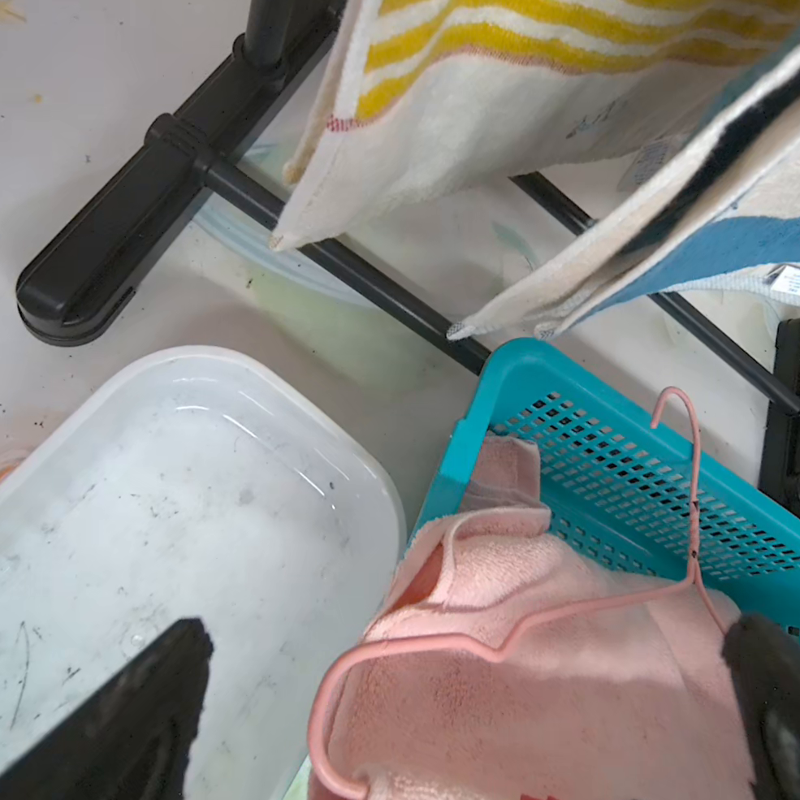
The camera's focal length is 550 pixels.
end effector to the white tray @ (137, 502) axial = 0.157 m
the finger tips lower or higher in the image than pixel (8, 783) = higher
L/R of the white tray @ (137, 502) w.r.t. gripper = left
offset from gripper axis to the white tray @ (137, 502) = left by 0.177 m, down by 0.111 m
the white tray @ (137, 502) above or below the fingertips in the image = above
